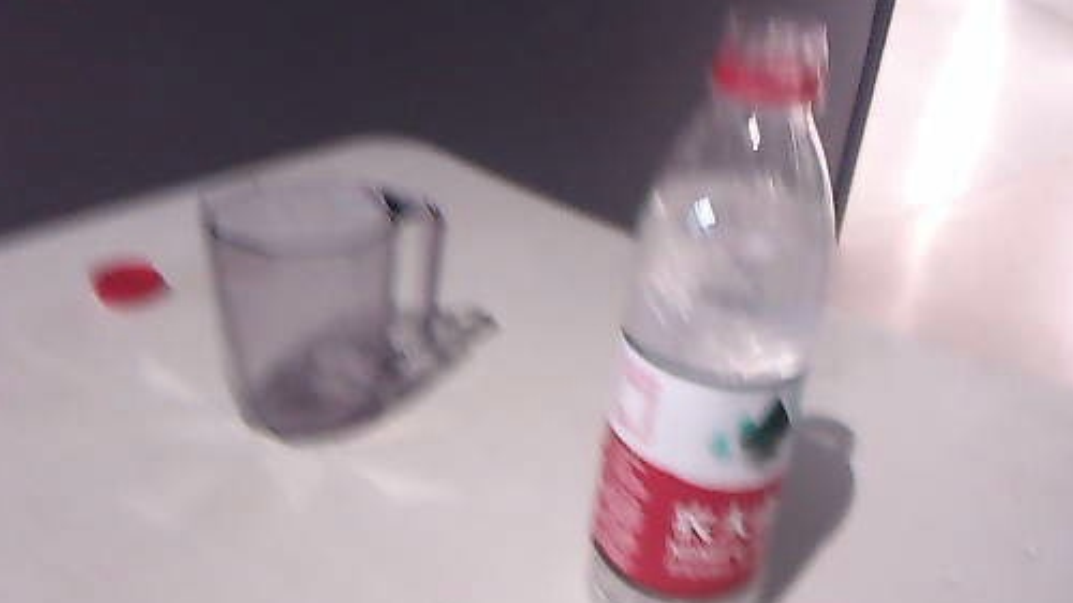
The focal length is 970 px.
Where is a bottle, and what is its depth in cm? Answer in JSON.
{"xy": [735, 222], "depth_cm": 28.6}
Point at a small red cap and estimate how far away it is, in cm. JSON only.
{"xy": [125, 284], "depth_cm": 54.4}
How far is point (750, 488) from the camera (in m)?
0.314
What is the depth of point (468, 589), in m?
0.383
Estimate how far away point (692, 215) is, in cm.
28.8
